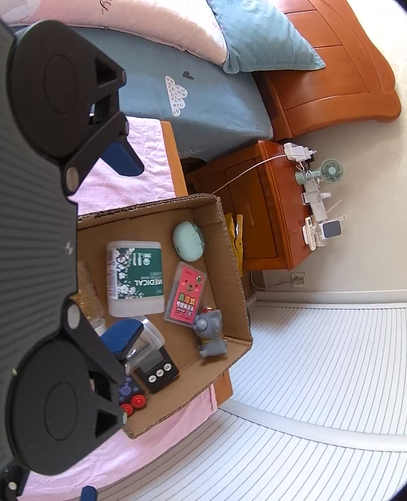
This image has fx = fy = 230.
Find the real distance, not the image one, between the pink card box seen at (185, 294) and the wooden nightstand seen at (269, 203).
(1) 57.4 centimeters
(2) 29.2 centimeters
1
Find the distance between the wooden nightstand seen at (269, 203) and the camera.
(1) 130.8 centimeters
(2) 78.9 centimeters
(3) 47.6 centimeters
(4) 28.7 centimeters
2
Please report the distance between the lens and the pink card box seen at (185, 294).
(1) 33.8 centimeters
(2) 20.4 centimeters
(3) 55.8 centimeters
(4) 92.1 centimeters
1
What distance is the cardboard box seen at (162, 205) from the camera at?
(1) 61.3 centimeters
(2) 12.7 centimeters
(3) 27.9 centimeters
3
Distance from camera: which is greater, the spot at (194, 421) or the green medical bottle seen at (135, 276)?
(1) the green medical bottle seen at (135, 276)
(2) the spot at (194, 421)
2
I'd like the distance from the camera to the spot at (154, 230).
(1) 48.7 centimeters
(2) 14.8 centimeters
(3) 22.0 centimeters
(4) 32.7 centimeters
4
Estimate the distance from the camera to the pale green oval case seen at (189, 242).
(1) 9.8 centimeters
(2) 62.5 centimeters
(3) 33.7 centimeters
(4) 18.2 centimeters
3
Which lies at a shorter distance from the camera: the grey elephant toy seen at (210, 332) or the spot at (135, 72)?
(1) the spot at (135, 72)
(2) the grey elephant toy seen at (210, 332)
2
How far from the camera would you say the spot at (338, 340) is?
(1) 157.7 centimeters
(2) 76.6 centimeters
2
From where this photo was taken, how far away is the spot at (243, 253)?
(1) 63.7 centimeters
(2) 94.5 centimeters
2
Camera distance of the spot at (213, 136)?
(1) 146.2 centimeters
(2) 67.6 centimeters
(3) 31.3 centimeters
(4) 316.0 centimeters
2
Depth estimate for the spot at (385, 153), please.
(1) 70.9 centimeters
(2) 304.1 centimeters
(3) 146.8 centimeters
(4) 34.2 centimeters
1
